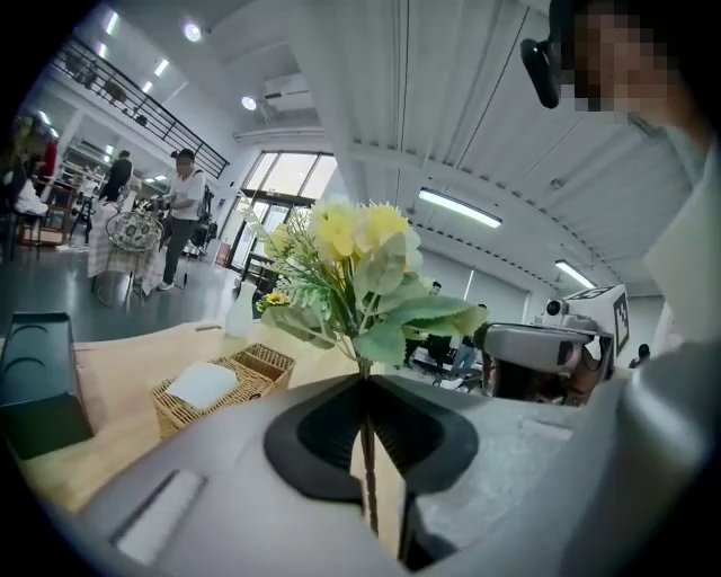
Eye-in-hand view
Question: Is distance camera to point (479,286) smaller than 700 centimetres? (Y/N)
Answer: Y

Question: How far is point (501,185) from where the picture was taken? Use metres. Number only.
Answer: 1.527

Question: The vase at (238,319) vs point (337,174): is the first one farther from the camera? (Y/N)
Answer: N

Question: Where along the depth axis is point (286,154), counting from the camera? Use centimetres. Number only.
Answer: 461.0

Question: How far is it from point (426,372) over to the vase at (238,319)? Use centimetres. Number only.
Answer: 361.8

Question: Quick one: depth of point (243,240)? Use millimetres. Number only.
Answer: 4535

